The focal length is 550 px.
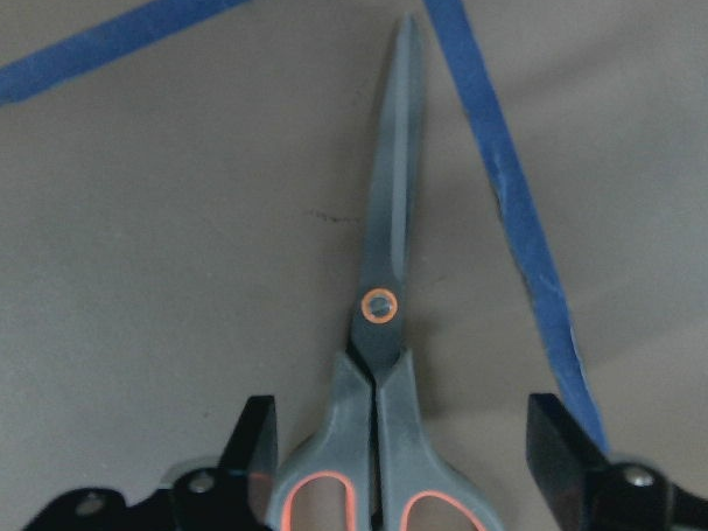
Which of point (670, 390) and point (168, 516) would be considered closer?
point (168, 516)

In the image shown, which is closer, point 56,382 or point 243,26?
point 243,26

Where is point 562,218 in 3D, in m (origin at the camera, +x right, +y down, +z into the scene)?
(0.064, -0.014, 0.166)

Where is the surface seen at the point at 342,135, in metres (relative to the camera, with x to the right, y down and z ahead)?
(-0.003, -0.038, 0.160)

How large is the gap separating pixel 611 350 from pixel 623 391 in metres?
0.016

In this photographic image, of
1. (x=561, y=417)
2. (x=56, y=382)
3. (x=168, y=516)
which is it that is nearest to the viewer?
(x=168, y=516)

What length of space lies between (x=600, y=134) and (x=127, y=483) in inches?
7.42

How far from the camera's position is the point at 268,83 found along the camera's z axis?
156mm

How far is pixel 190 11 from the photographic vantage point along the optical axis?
0.498 ft

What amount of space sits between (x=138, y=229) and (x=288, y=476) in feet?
0.294

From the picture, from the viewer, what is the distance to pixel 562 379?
0.585ft

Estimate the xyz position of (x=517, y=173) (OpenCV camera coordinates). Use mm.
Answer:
(49, -28, 163)

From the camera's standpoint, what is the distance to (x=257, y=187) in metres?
0.163

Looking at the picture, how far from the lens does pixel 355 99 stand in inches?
6.21

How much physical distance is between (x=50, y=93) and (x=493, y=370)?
0.157m

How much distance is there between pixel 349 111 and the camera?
0.520ft

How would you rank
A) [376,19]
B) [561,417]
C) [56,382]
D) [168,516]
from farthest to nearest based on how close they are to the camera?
1. [56,382]
2. [376,19]
3. [561,417]
4. [168,516]

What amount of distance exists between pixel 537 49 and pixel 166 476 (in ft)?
0.581

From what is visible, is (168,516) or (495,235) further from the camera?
(495,235)

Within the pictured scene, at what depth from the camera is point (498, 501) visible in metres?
0.188

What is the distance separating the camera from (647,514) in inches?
3.72

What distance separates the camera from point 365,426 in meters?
0.168
